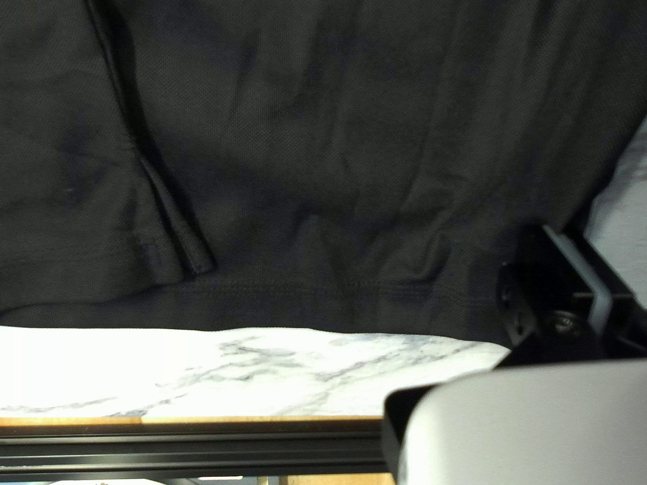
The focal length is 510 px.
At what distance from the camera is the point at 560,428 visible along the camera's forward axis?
0.225ft

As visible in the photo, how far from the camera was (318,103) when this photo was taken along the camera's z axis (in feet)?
0.611

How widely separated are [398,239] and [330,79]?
7.1 cm

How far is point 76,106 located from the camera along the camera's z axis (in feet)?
0.598

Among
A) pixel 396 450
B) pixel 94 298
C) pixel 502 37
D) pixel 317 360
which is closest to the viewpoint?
pixel 396 450

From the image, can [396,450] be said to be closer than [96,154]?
Yes

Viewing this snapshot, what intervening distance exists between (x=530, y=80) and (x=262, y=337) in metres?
0.157

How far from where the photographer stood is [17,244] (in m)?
0.207

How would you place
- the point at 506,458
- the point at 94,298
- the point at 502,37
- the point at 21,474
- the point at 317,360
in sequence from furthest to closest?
the point at 21,474
the point at 317,360
the point at 94,298
the point at 502,37
the point at 506,458

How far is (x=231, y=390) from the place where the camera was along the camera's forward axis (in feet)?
0.838

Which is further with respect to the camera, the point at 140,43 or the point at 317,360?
the point at 317,360

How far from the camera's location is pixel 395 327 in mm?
232

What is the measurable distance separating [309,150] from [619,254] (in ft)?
0.477

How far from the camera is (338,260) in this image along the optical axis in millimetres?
217

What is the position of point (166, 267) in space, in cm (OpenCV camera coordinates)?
(-6.4, 1.0, 21.0)

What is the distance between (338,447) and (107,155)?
7.32 inches

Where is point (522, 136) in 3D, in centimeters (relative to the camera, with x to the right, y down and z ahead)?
(7.4, -4.0, 18.7)

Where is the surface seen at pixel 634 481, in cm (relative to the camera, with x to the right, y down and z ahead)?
(3.9, 3.0, 6.1)

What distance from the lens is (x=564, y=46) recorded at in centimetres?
17.4

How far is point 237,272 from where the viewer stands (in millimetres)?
219

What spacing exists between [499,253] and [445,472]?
6.12 inches

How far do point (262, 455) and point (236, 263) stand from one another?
119 millimetres

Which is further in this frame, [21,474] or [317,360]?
[21,474]
